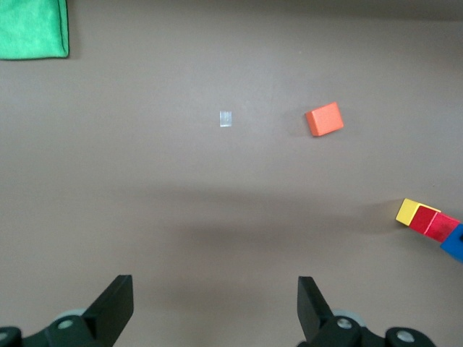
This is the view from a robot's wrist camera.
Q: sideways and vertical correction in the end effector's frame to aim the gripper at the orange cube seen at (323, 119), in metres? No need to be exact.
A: The gripper should go 0.18 m right and 0.14 m up.
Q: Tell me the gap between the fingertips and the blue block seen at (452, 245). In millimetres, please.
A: 440 mm.
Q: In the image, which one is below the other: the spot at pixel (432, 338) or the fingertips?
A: In the image, the spot at pixel (432, 338) is below the fingertips.
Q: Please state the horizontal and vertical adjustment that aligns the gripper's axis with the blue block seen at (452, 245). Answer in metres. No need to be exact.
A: The alignment correction needed for the blue block seen at (452, 245) in the gripper's frame is 0.35 m right and 0.07 m down.
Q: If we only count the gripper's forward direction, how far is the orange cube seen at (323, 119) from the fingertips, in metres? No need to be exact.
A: Something like 0.37 m.
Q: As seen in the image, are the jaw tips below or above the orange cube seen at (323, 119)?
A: In the image, the jaw tips are below the orange cube seen at (323, 119).
